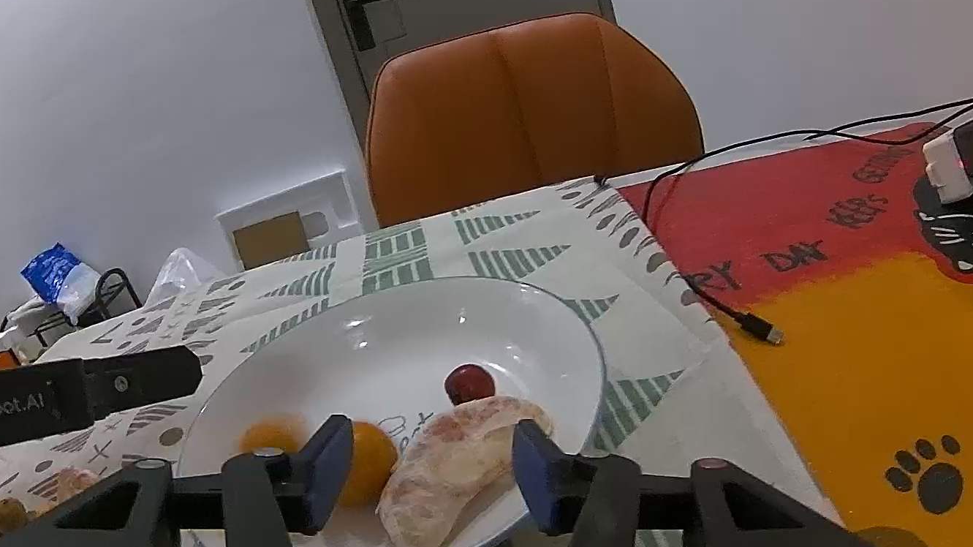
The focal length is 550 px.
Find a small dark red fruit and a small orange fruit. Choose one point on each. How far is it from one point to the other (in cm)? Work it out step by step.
Small dark red fruit: pixel (469, 381), depth ≈ 25.8 cm
Small orange fruit: pixel (376, 453), depth ≈ 22.5 cm
Difference in the image plane ≈ 4.9 cm
Depth difference = 25.8 - 22.5 = 3.3 cm
Straight-line distance = sqrt(difference in the image plane^2 + depth difference^2) = sqrt(4.9^2 + 3.3^2) = 5.9 cm
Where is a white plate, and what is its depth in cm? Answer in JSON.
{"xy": [376, 357], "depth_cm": 31.8}
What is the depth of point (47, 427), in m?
0.113
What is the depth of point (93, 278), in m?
1.745
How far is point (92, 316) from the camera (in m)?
1.753
